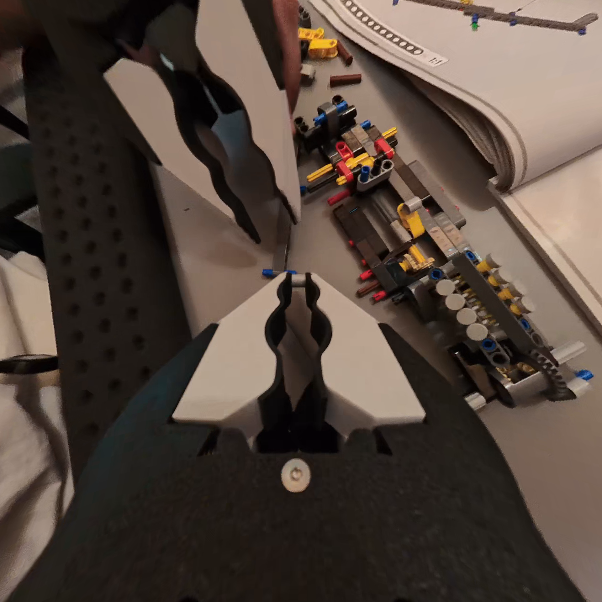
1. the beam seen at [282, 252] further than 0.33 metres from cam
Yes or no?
no
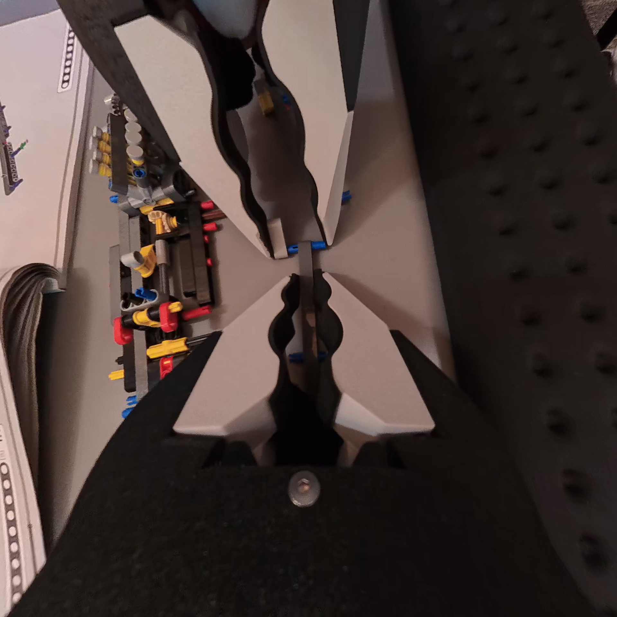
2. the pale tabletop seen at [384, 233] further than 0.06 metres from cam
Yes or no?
yes
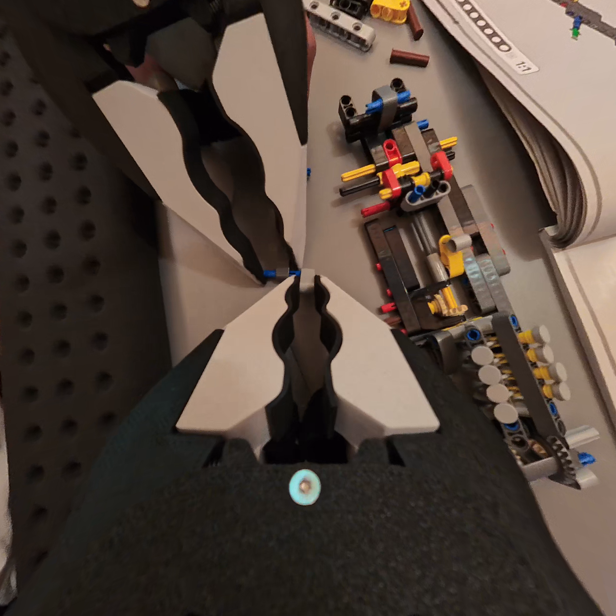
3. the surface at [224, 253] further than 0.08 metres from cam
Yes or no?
yes
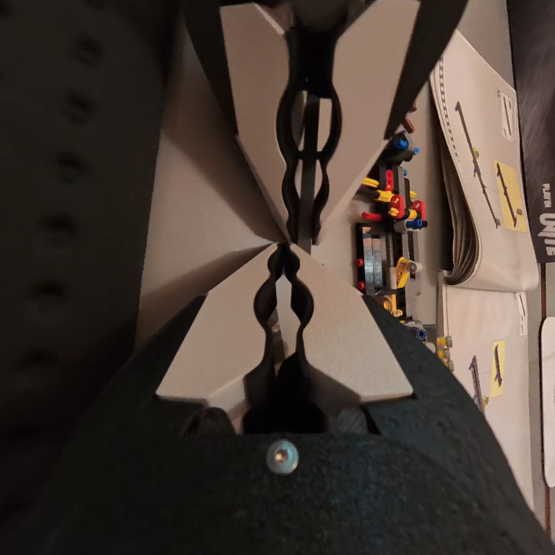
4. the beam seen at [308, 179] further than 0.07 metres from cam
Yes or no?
yes
